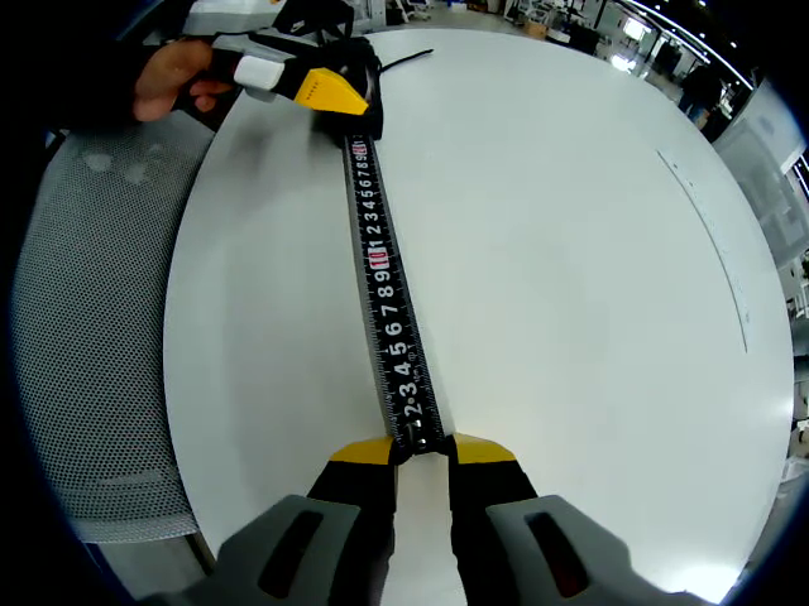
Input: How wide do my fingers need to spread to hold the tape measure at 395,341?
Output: 2.3 cm.
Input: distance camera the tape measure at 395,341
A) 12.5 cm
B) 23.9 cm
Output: A
